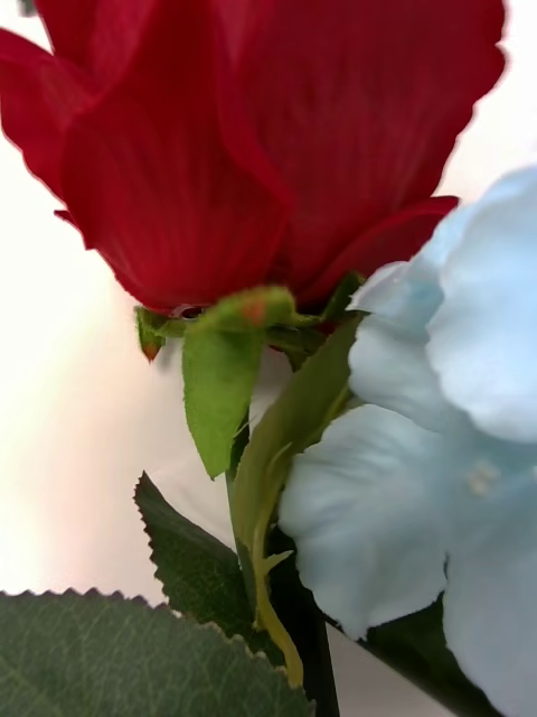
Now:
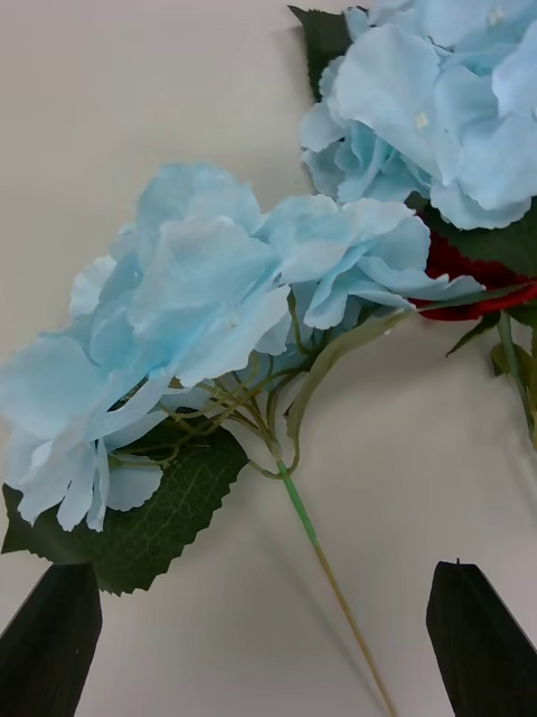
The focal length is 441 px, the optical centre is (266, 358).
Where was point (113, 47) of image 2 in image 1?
out of view
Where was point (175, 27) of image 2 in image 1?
out of view
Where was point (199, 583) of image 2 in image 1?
out of view
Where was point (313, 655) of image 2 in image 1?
out of view
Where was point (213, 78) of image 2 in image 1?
out of view
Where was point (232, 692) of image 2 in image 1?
out of view
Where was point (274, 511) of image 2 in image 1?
out of view
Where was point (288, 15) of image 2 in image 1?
out of view
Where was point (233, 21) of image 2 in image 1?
out of view
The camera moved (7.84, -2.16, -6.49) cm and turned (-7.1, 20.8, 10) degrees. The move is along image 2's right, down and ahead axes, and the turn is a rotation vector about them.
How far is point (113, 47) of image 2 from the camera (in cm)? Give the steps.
In image 1: out of view, so can't triangulate
Depth ≈ 20.0 cm
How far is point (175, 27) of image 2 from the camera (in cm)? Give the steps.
In image 1: out of view, so can't triangulate
Depth ≈ 21.0 cm
